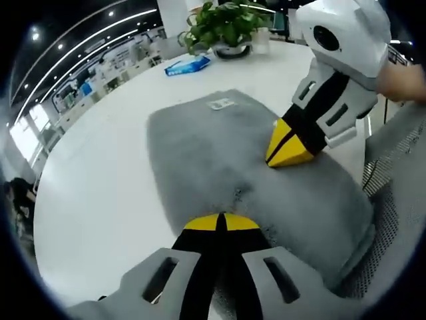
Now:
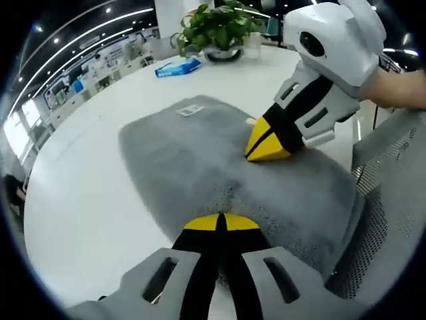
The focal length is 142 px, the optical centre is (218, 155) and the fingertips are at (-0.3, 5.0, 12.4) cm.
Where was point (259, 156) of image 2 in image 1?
[281, 160]
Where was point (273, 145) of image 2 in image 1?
[296, 147]
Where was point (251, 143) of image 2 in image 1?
[272, 147]
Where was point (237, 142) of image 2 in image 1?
[260, 142]
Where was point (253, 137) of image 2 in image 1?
[274, 140]
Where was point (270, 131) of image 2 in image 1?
[292, 133]
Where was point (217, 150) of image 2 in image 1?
[240, 150]
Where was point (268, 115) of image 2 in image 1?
[287, 116]
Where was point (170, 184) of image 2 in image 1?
[187, 181]
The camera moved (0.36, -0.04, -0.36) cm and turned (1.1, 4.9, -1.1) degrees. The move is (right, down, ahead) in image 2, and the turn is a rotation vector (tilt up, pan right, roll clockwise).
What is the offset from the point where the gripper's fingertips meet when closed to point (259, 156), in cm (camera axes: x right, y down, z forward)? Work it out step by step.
Same point in image 1: (281, 160)
Lens distortion: small
Corrected for the turn = (281, 160) rotated by (-1.1, -4.9, 1.1) degrees = (267, 164)
Shift in x = 267 - 259 = 8 px, too small to triangulate
Depth ~ 14.9 cm
Right of the camera ~ 4.5 cm
Down from the camera ~ 0.1 cm
From the fingertips = (right, down, depth) - fingertips = (4.5, 0.1, 14.9) - (-0.3, 5.0, 12.4) = (4.8, -4.9, 2.5) cm
Is that point where the fingertips would close? no
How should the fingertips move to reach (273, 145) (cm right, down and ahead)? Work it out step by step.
Same point in image 1: (296, 147)
Lens distortion: too large to triangulate
Depth ~ 13.5 cm
Right of the camera ~ 5.6 cm
Down from the camera ~ -1.0 cm
From the fingertips = (right, down, depth) - fingertips = (5.6, -1.0, 13.5) - (-0.3, 5.0, 12.4) = (5.9, -6.0, 1.1) cm
Is that point where the fingertips would close? no
